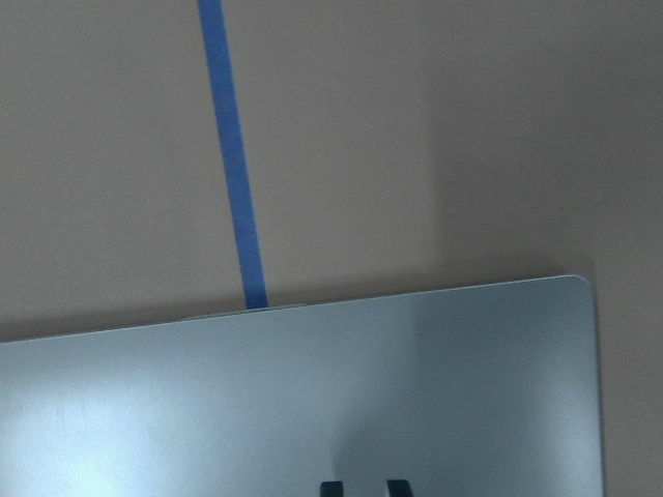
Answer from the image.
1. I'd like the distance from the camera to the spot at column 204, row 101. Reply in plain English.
The spot at column 204, row 101 sits about 203 mm away.
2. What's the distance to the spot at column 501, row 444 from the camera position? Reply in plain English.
218 mm or so.
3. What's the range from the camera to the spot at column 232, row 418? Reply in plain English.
Close to 215 mm.
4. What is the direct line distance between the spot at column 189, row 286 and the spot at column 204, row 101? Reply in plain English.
My estimate is 80 mm.
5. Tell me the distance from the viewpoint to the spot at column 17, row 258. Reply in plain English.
Roughly 210 mm.
